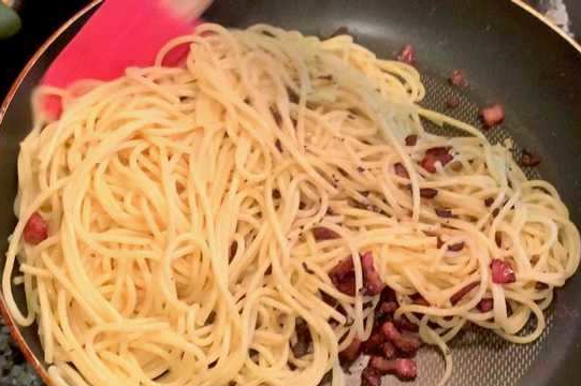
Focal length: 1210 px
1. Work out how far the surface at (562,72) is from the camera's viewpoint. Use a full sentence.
The camera's distance to the surface at (562,72) comes out to 64.5 centimetres.
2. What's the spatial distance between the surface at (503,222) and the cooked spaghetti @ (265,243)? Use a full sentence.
The distance separating the surface at (503,222) and the cooked spaghetti @ (265,243) is roughly 12.1 centimetres.
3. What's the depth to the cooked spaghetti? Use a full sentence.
Seen from the camera, the cooked spaghetti lies at a depth of 56.6 centimetres.
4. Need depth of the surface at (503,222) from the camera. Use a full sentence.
The z-distance from the camera to the surface at (503,222) is 59.9 centimetres.
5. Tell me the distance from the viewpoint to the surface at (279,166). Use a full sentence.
Relative to the camera, the surface at (279,166) sits at a depth of 58.3 centimetres.
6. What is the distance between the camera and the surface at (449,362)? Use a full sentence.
The surface at (449,362) lies at roughly 56.8 centimetres from the camera.
